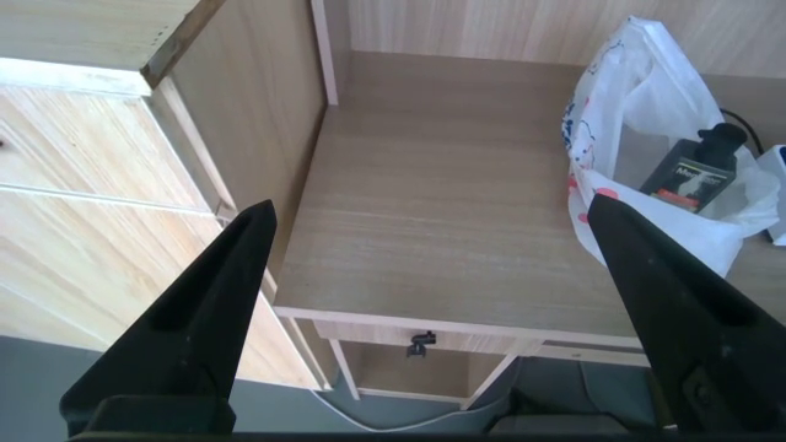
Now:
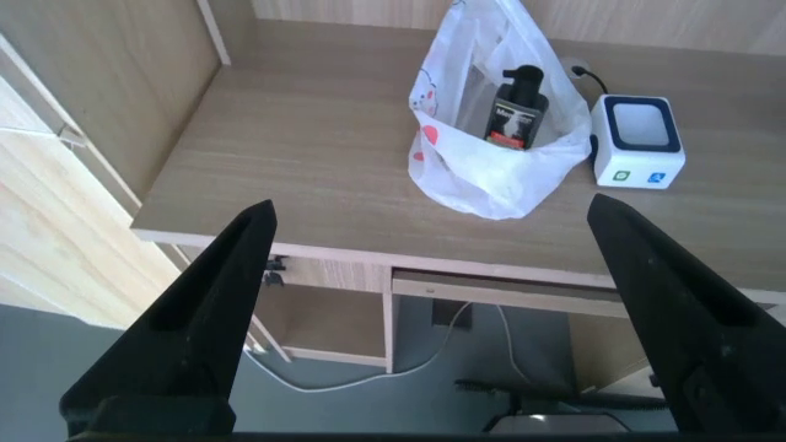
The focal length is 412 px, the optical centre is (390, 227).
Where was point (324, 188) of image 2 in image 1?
[478, 253]
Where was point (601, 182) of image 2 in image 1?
[778, 242]
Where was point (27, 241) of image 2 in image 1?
[118, 299]
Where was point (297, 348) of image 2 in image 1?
[371, 389]
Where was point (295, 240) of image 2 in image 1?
[462, 318]
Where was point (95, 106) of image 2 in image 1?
[244, 175]
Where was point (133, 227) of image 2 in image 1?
[275, 305]
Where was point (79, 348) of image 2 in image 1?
hidden
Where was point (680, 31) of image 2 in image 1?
out of view
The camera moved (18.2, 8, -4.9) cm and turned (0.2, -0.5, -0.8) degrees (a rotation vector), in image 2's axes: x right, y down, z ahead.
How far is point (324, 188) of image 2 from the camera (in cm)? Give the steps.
Match in image 1: (478, 253)
Lens distortion: small
Corrected for the turn = (478, 253) rotated by (-0.2, 0.5, 0.8) degrees = (481, 256)
Disparity in x = 481 - 324 = 157 px
Pixels from centre = 481 - 390 = 91 px
Depth = (focal length · move right - pixels from centre · move ahead) / disparity = (412 · 18.2 - 91 · (-4.9)) / 157 = (7498.4 - (-445.9)) / 157 = 7944.3 / 157 = 50.6 cm
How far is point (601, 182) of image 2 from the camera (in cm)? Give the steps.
Match in image 1: (778, 242)
Lens distortion: small
Corrected for the turn = (778, 242) rotated by (-0.2, 0.5, 0.8) degrees = (785, 249)
Disparity in x = 785 - 601 = 184 px
Pixels from centre = 785 - 390 = 395 px
Depth = (focal length · move right - pixels from centre · move ahead) / disparity = (412 · 18.2 - 395 · (-4.9)) / 184 = (7498.4 - (-1935.5)) / 184 = 9433.9 / 184 = 51.3 cm
